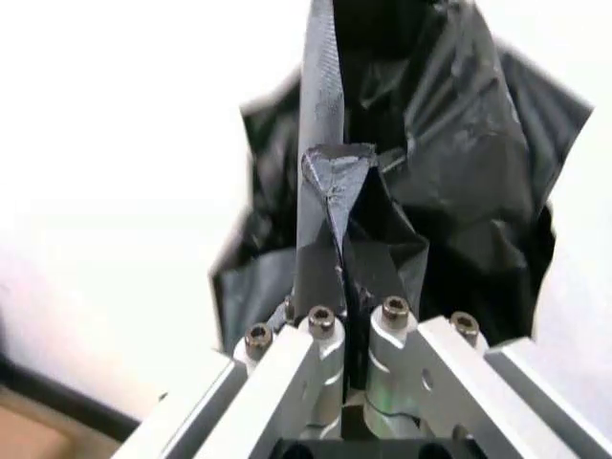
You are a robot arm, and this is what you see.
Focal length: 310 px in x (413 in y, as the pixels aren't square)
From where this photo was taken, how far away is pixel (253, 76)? Maybe 37.1 cm.
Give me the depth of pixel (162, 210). It's roughly 46.1 cm from the lens.
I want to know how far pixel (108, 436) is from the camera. It's about 61.5 cm away.
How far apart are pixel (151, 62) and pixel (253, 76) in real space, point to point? 15.6 cm or so.
